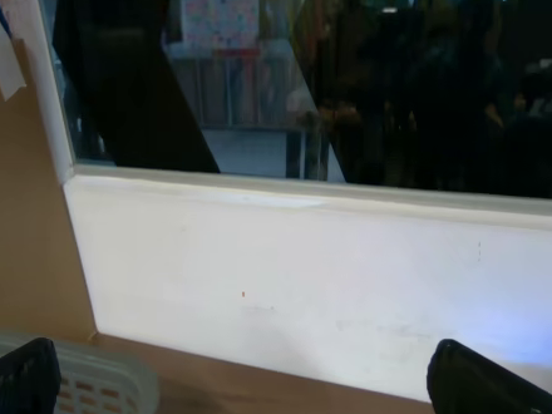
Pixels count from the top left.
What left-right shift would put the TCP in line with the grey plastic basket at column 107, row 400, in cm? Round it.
Left 15 cm
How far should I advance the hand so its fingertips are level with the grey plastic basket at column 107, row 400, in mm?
257 mm
